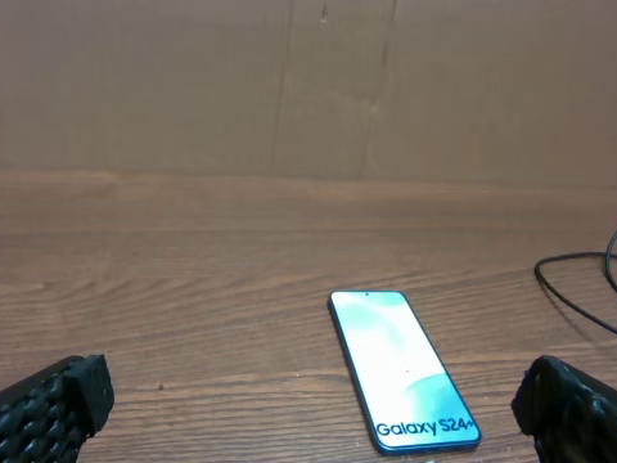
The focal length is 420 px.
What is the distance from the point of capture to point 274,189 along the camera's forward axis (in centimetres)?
58.5

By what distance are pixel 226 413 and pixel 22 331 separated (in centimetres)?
17.0

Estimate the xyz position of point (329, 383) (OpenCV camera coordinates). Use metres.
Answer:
(0.015, 0.112, 0.307)

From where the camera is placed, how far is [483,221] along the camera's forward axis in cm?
59.6

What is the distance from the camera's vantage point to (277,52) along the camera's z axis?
55.4 centimetres

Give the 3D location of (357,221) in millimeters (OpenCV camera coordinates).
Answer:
(63, -12, 539)

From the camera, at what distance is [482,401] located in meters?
0.313

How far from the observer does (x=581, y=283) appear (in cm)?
48.7

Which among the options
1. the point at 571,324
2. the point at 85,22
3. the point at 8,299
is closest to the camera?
the point at 8,299

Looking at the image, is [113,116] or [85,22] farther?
[113,116]

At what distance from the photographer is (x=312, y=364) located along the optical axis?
320 millimetres

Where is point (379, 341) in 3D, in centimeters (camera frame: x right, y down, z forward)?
(5.8, 9.0, 34.3)

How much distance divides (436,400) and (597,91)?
0.674 metres

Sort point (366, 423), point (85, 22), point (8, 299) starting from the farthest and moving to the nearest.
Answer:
point (85, 22)
point (8, 299)
point (366, 423)

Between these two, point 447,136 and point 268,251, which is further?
point 447,136

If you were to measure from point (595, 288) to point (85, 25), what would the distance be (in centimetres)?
67.0

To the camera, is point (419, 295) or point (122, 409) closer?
point (122, 409)

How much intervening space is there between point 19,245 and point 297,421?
0.315 meters

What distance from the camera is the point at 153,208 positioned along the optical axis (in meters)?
0.492

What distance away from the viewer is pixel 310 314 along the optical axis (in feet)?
1.216

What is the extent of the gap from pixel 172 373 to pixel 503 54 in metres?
0.638

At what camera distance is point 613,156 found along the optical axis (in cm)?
78.9

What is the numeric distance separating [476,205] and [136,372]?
21.09 inches
